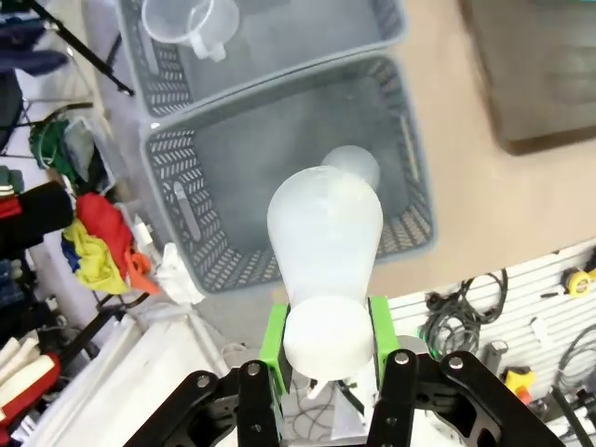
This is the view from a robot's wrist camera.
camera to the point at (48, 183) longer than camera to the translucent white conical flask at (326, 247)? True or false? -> true
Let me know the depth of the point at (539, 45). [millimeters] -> approx. 352 mm
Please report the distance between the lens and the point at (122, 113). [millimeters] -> approx. 1380 mm
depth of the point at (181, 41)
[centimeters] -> approx. 32.7 cm
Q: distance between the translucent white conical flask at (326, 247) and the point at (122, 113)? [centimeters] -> approx. 158.2 cm
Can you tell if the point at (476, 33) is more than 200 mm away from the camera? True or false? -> true
